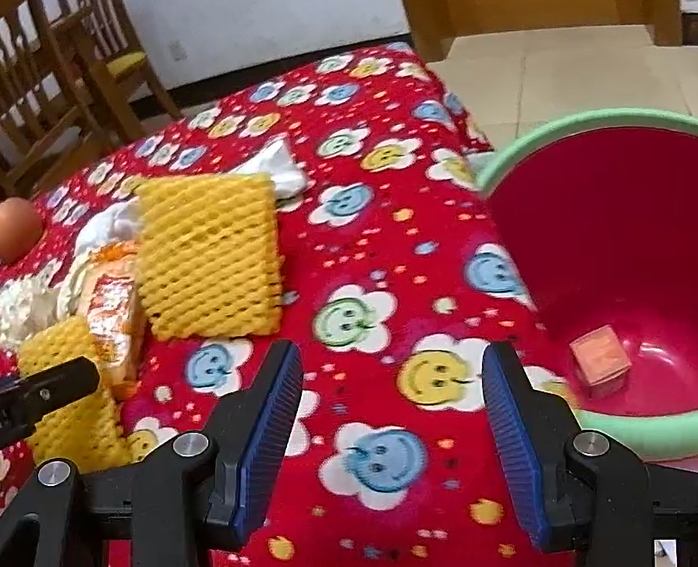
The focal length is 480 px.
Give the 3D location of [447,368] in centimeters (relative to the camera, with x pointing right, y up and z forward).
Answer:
(3.9, -3.4, 18.8)

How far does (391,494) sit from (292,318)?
0.10m

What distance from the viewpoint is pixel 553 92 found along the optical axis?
1255mm

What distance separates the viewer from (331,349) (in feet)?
0.70

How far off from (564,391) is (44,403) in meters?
0.21

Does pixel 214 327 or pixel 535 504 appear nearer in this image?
pixel 535 504

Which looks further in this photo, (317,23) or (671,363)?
(317,23)

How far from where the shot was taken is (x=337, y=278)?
24.1 cm

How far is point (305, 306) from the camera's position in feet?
0.78

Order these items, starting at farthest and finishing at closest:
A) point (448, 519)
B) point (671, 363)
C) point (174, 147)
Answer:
1. point (174, 147)
2. point (671, 363)
3. point (448, 519)

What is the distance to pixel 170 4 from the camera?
1755 mm

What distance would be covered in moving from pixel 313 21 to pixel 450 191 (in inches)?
67.34

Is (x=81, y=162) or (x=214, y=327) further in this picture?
(x=81, y=162)

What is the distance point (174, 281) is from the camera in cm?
23.6

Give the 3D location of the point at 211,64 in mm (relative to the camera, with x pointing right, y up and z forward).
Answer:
(-645, 971, 1966)

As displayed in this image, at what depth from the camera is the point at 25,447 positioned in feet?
0.79

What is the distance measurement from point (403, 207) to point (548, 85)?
1296 mm

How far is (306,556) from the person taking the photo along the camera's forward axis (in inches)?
6.04

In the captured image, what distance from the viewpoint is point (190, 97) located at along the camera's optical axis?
7.037ft

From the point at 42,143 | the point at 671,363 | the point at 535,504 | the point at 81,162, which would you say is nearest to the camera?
the point at 535,504

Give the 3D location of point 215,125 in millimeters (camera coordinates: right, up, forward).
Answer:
(-135, 153, 447)

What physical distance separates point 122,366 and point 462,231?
19.2 cm

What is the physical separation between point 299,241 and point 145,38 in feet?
7.28
